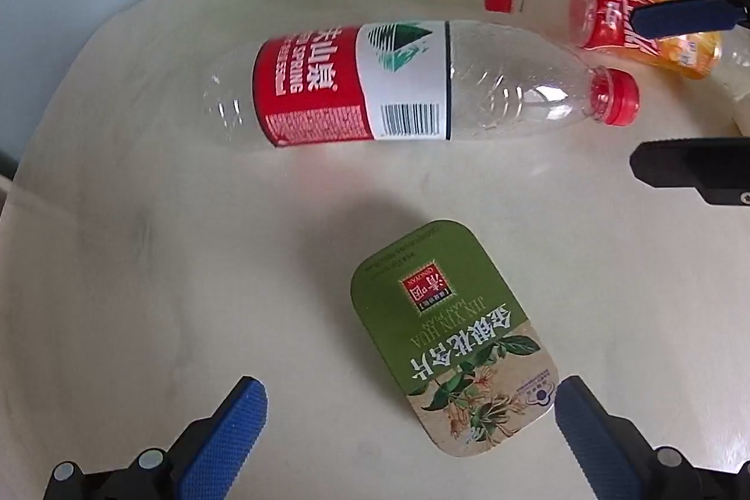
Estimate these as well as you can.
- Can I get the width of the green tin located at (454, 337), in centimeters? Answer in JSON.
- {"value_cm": 6.0}
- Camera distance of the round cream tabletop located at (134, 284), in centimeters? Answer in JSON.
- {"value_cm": 19.1}
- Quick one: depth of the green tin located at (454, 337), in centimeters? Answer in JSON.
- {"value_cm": 14.5}
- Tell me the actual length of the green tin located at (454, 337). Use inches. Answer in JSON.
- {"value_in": 3.8}
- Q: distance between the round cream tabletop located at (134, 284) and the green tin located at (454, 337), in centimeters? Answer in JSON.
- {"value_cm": 21.1}
